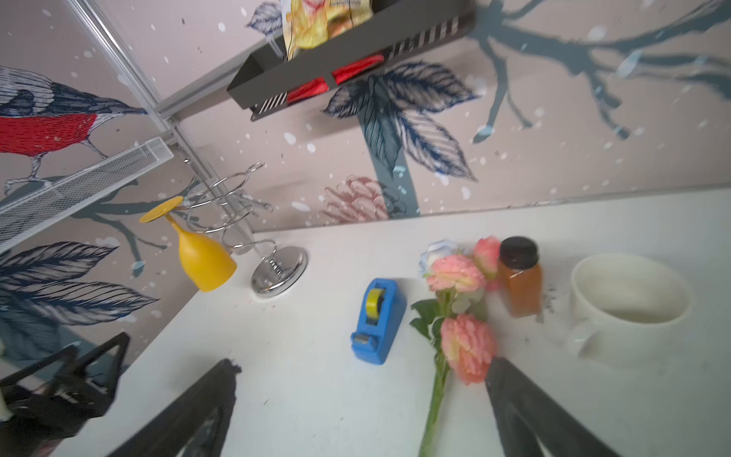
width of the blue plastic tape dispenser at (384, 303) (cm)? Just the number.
6.4

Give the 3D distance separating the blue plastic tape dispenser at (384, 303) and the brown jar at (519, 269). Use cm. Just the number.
19.4

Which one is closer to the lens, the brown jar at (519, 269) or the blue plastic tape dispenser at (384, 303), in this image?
brown jar

